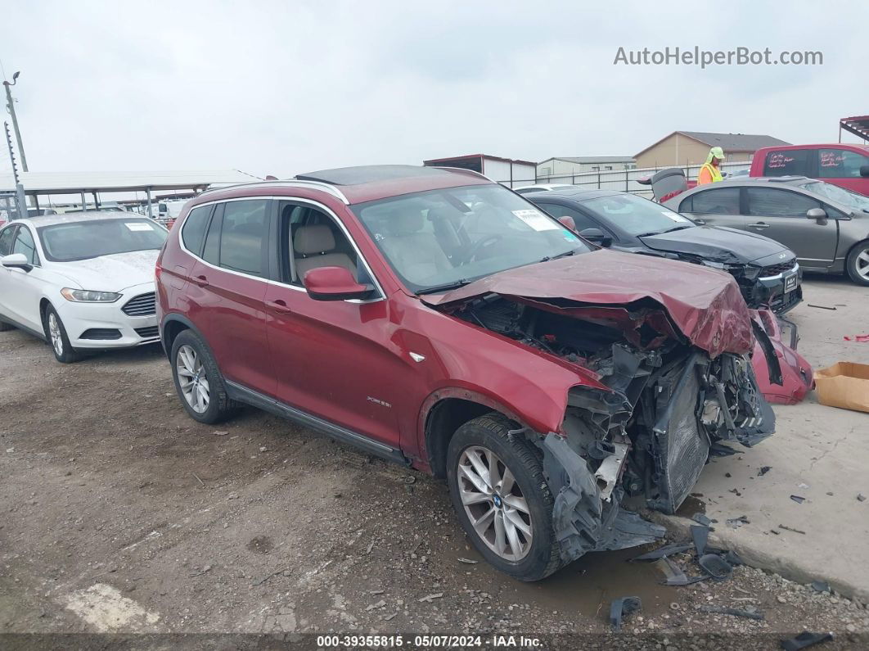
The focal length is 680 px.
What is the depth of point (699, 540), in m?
3.406
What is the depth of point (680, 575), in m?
3.189
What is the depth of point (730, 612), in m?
2.938
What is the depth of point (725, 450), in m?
4.055
